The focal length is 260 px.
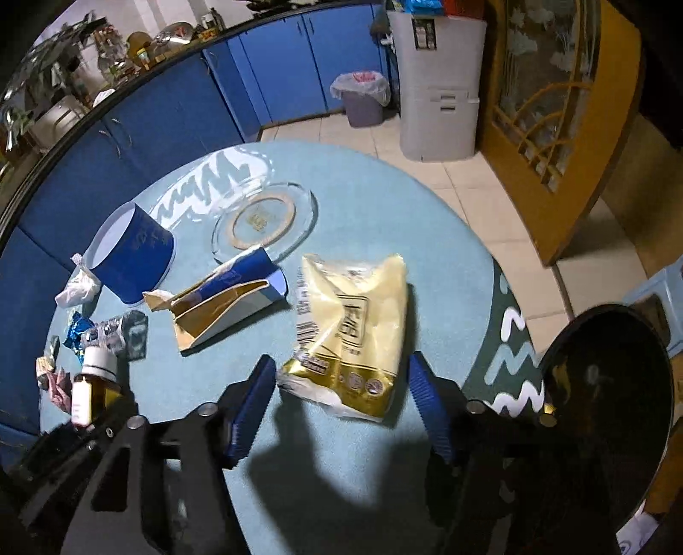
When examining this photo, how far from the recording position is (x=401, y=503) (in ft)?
0.293

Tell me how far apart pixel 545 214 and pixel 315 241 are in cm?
87.7

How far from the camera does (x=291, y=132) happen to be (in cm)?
138.1

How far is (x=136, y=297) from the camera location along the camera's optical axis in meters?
0.169

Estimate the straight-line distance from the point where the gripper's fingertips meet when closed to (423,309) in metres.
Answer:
0.049

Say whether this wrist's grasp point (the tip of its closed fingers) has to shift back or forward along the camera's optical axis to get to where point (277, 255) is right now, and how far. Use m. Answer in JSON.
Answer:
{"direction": "forward", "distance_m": 0.037}

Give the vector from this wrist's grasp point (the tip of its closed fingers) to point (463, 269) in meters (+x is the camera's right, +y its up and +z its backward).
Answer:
(0.069, 0.048, -0.010)

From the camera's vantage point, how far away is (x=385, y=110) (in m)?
1.312

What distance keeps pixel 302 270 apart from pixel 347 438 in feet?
0.268

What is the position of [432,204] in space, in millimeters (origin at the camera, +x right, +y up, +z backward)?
(62, 58, -166)

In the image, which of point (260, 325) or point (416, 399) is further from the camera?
point (260, 325)

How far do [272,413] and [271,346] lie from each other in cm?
3.7

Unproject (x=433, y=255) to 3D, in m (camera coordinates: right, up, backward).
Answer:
(0.054, 0.020, -0.147)

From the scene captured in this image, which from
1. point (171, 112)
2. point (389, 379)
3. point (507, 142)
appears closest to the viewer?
point (389, 379)

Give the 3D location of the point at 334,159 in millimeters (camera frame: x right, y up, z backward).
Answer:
(-7, 113, -207)

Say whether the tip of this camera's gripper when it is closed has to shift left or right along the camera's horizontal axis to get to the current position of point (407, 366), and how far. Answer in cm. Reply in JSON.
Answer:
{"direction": "right", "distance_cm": 3.0}

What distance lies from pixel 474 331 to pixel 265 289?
110 millimetres

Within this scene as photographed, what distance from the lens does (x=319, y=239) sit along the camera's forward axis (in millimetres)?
166

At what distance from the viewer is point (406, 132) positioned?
98.5 cm

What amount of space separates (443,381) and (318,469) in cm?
7.3

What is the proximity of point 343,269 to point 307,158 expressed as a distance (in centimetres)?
14.7

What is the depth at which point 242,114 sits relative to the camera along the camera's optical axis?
116.3 centimetres

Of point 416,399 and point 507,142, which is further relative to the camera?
point 507,142

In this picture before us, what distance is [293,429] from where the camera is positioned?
115 millimetres

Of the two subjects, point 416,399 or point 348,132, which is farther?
point 348,132

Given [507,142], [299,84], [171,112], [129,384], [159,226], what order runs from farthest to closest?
[299,84]
[507,142]
[171,112]
[159,226]
[129,384]

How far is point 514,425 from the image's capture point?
0.060 m
